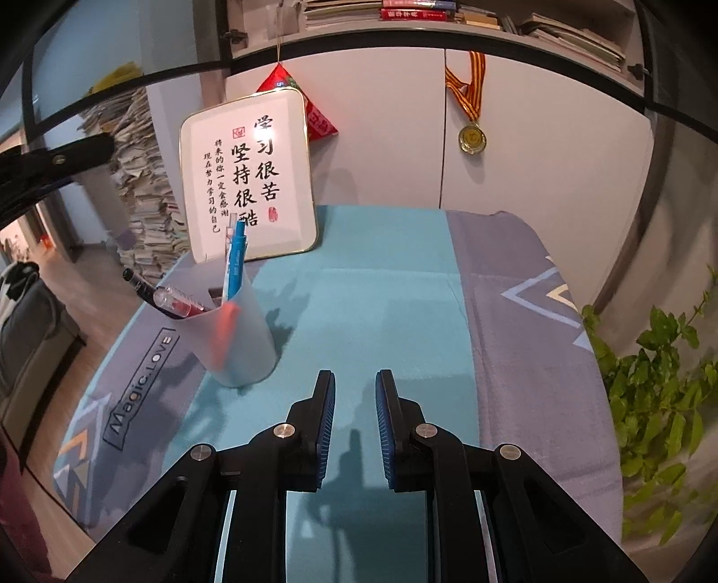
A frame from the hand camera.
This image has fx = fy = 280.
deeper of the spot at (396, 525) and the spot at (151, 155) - The spot at (151, 155)
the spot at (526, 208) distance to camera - 525 mm
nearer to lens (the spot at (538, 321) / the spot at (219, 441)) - The spot at (219, 441)
